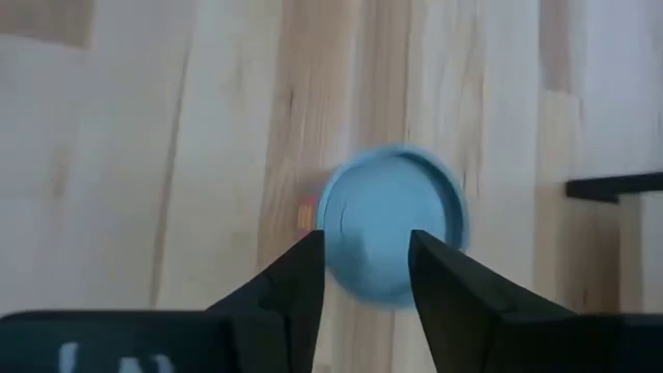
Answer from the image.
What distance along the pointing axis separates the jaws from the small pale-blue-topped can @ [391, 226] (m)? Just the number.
0.026
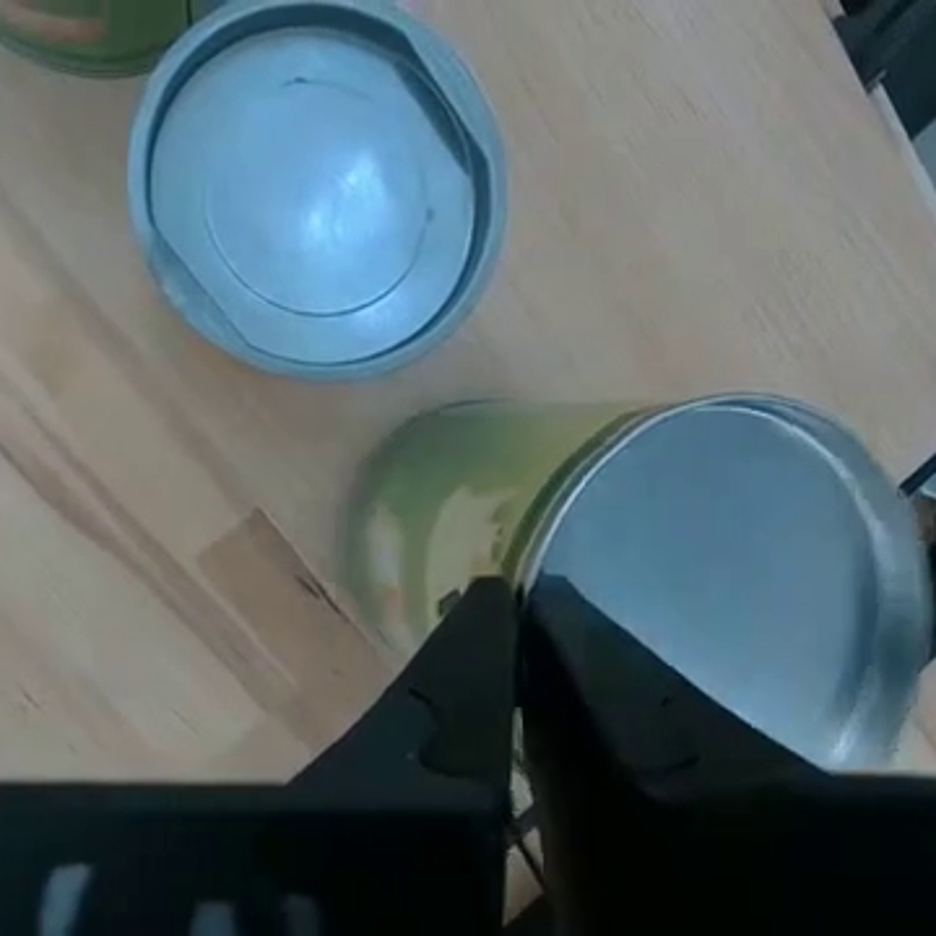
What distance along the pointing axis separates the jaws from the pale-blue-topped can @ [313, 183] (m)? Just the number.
0.051
